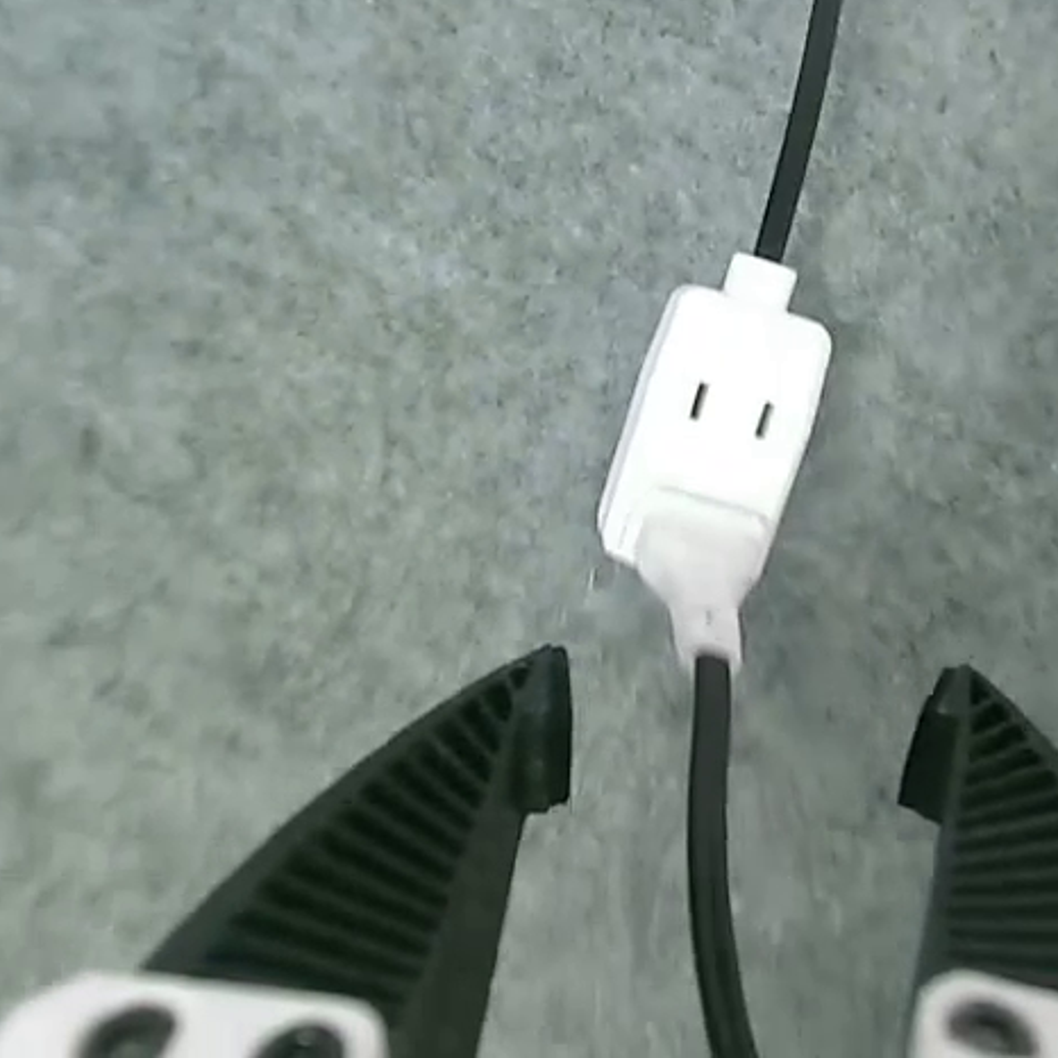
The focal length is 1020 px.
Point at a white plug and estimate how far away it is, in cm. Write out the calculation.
Location: (729, 382)
Endpoints: (664, 597), (769, 261)
Size in pixels = √((769 − 664)² + (597 − 261)²) = 352 px
Real size ≈ 6.3 cm
Distance from the camera = focal length × real size ÷ size in pixels = 1020 × 6.3 ÷ 352 = 18.3 cm
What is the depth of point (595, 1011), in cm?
19.9
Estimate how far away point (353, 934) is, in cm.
8.4
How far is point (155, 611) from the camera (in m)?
0.184
